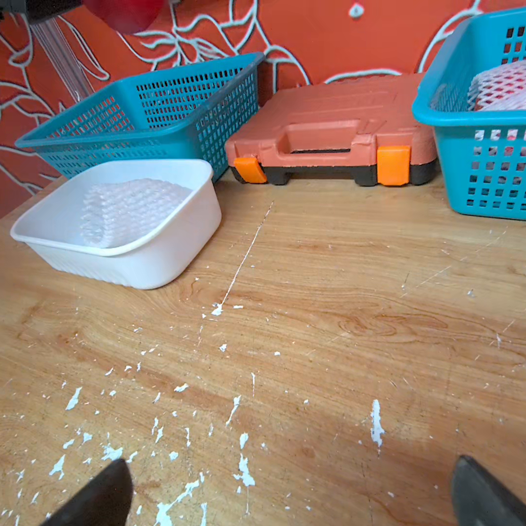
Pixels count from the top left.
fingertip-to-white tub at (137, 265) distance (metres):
0.280
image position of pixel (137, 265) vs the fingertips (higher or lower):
higher
